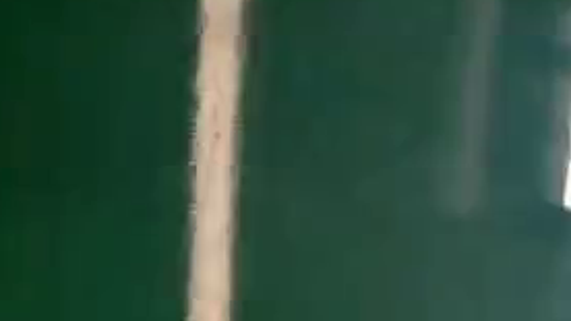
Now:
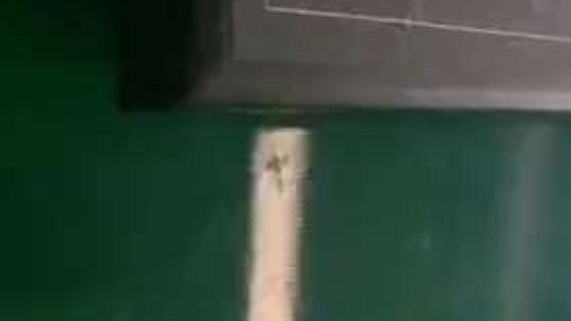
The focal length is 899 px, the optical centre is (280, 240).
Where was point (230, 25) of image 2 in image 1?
out of view
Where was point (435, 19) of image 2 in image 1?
out of view
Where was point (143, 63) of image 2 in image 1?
out of view
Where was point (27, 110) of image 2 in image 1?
out of view
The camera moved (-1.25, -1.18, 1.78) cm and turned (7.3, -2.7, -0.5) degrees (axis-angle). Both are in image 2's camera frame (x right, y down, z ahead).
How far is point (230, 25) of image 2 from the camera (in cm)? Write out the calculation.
In image 1: out of view, so can't triangulate
Depth by eye ~ 14.7 cm
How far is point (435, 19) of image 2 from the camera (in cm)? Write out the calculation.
In image 1: out of view, so can't triangulate
Depth by eye ~ 17.7 cm
